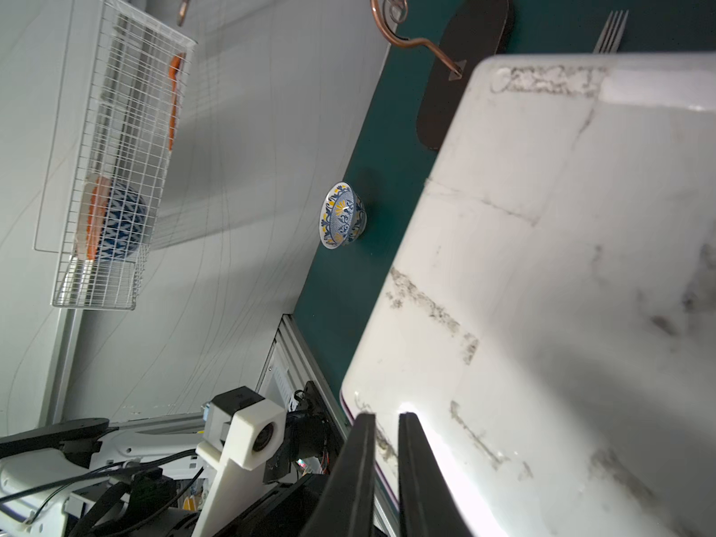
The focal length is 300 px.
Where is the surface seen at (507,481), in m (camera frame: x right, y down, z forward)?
(0.056, 0.075, 0.111)

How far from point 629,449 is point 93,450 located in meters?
0.545

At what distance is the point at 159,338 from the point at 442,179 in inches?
28.57

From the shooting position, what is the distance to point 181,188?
57.9 centimetres

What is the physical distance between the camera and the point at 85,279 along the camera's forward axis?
48.3cm

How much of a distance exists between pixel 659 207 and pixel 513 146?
5.8 centimetres

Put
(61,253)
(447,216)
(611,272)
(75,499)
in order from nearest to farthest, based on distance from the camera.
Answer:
(611,272) → (447,216) → (75,499) → (61,253)

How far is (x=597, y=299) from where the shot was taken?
0.099 metres

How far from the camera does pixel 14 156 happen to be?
47.4 centimetres

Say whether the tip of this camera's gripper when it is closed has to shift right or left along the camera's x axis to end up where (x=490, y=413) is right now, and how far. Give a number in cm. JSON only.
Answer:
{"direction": "right", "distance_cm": 4.5}

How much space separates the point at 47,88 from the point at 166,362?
0.507 meters

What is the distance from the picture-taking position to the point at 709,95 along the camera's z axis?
0.084 metres

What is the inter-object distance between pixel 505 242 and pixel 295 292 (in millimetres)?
692

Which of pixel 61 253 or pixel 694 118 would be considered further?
pixel 61 253

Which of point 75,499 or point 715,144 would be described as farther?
point 75,499

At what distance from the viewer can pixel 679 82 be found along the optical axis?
0.293 feet

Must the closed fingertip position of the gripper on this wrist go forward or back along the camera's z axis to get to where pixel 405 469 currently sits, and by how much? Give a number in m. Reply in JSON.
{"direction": "back", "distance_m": 0.023}

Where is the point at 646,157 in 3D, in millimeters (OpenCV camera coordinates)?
(95, -34, 94)

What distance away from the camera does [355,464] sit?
73 millimetres

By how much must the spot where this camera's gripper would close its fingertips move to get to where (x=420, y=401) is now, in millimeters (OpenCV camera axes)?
(22, 11, 53)

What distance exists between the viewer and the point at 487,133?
0.141m

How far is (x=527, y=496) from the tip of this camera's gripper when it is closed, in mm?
58

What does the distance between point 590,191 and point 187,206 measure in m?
0.646

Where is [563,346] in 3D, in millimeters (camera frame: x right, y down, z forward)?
(74, 26, 105)

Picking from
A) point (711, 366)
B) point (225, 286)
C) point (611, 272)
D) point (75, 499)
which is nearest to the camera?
point (711, 366)

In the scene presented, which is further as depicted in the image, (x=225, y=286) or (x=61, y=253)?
(x=225, y=286)

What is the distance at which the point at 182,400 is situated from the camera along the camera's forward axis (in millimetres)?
764
